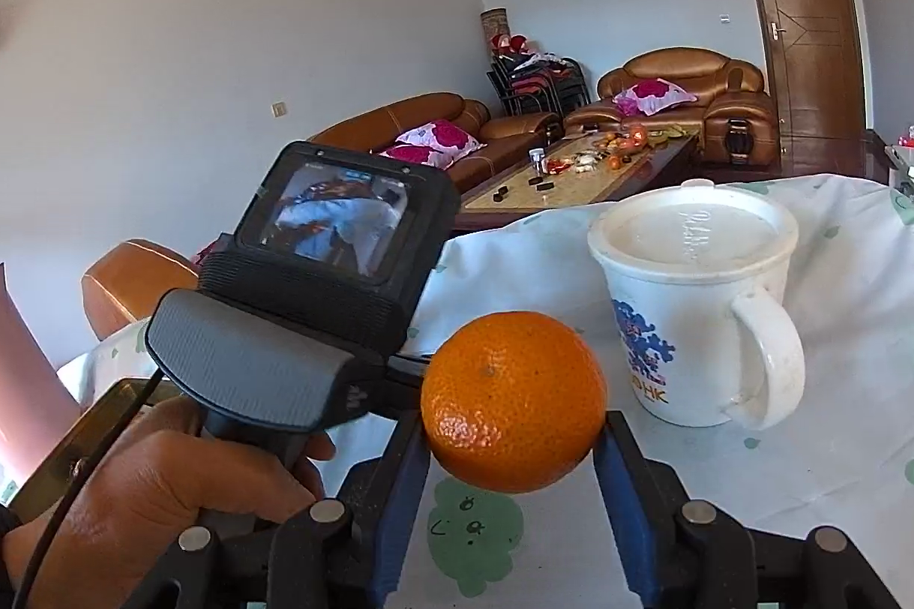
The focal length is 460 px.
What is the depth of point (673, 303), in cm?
17.5
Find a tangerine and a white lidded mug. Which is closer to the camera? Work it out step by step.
Tangerine: pixel (515, 399), depth ≈ 10.0 cm
White lidded mug: pixel (699, 305), depth ≈ 17.1 cm
Depths: 10.0 < 17.1
Answer: tangerine
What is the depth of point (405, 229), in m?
0.165
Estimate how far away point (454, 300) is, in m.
0.317
